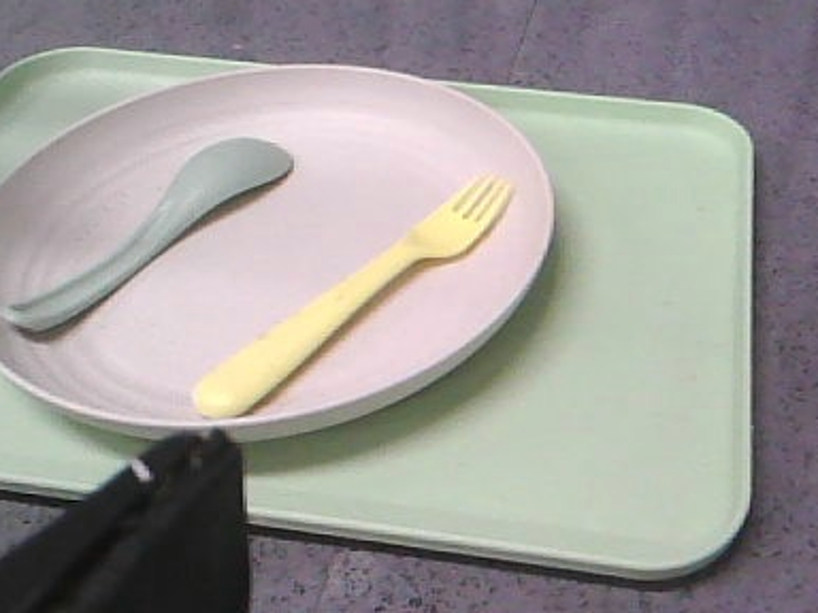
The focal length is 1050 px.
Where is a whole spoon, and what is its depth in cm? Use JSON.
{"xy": [226, 169], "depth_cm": 45.6}
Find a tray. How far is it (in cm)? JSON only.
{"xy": [586, 445], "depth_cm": 35.9}
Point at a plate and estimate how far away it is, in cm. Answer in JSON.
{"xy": [382, 143], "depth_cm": 49.0}
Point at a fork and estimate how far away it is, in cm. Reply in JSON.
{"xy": [448, 233], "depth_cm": 44.2}
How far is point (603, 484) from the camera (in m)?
0.346
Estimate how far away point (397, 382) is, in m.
0.343
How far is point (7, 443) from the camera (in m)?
0.358
